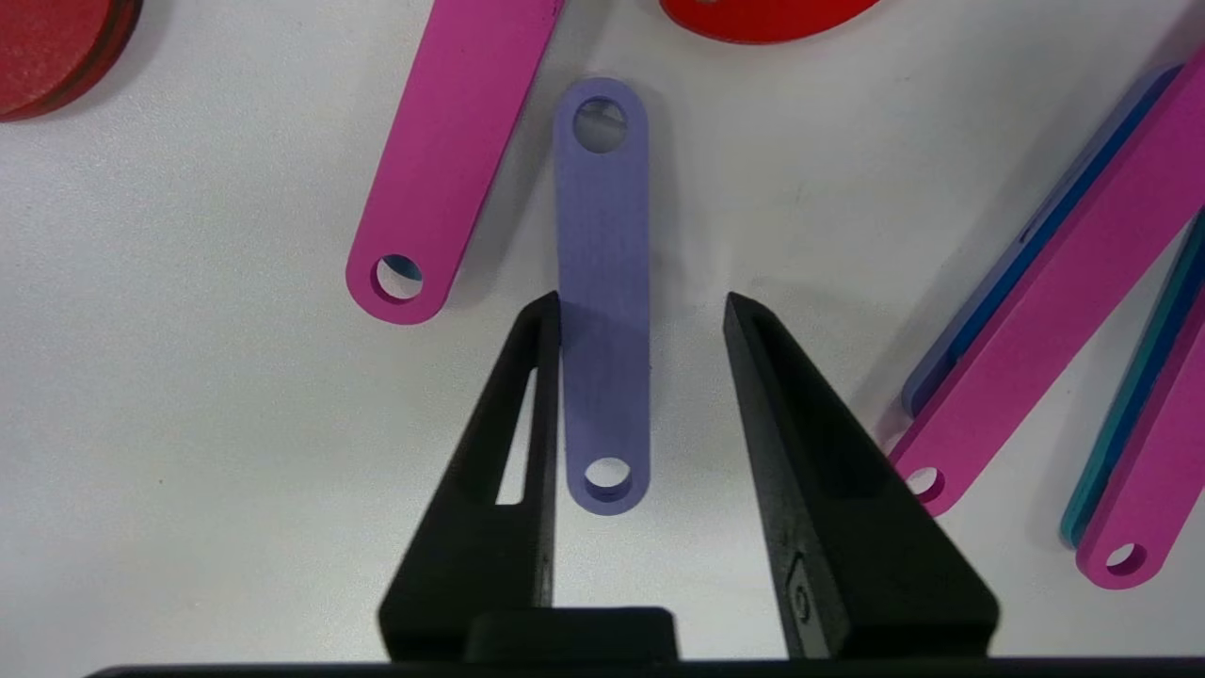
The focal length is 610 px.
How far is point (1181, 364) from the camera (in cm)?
13.1
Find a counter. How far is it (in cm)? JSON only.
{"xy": [188, 424], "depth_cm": 13.4}
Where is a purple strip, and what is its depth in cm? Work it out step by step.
Position in the image: (603, 282)
Edges: (599, 77), (610, 515)
Size in the image = sqrt((610 - 599)^2 + (515 - 77)^2) = 438 px
Actual size: about 8.7 cm
Distance = focal length * actual size / size in the image = 610 * 8.7 / 438 = 12.1 cm
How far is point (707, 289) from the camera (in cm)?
13.1
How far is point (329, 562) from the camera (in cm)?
14.8
